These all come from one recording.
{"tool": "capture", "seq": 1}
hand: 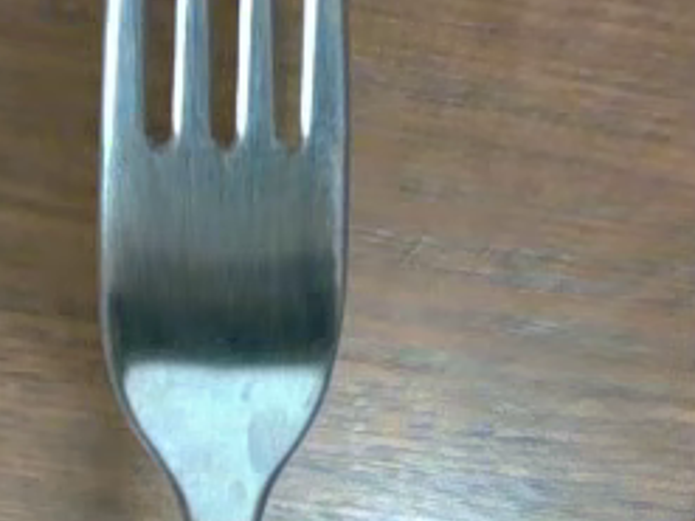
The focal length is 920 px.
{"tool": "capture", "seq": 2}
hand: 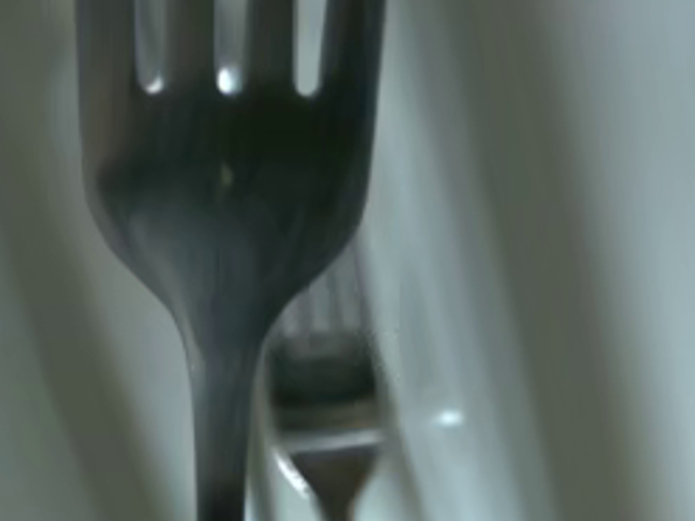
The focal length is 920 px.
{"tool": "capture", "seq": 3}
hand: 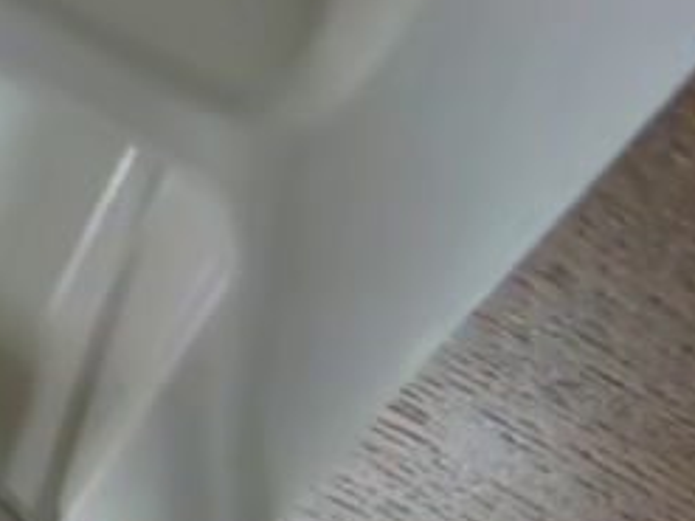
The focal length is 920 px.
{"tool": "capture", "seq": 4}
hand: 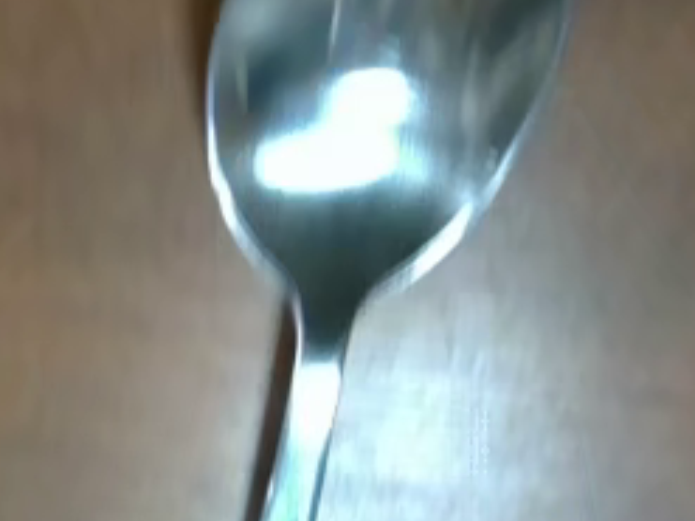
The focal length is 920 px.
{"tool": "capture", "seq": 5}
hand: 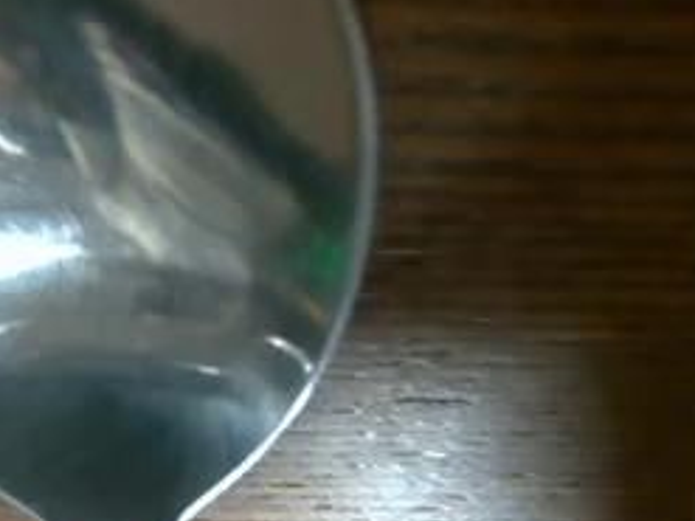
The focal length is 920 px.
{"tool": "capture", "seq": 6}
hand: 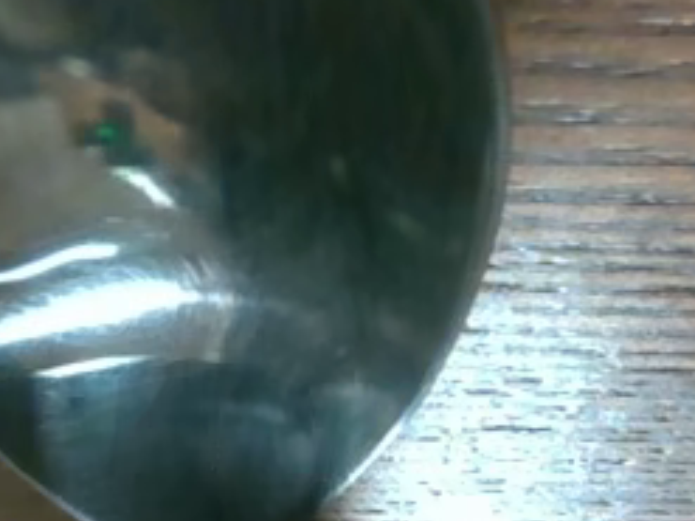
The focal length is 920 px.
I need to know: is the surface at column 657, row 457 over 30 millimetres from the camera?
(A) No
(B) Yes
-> (B)
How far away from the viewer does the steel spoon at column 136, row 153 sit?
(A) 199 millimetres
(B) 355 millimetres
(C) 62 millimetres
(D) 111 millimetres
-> (C)
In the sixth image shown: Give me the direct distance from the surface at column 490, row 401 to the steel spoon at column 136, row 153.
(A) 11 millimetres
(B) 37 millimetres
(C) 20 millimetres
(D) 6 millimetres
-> (B)
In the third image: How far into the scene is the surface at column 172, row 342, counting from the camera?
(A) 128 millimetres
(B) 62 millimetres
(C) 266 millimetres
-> (A)
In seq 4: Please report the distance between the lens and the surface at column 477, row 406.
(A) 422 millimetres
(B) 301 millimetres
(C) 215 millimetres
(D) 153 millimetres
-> (D)
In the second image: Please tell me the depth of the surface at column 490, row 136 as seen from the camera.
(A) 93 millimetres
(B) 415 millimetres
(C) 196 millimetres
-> (C)
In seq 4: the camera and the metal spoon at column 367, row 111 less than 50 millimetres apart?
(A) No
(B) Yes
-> (A)
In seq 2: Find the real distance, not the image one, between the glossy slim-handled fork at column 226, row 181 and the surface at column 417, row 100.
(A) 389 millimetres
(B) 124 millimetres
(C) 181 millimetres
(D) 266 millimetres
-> (B)
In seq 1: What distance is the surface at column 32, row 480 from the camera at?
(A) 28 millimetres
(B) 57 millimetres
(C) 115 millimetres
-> (C)
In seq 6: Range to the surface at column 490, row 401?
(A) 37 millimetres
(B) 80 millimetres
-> (B)
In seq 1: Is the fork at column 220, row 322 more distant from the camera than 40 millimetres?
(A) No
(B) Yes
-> (B)
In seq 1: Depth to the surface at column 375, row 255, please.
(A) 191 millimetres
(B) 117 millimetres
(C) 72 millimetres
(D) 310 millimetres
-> (B)
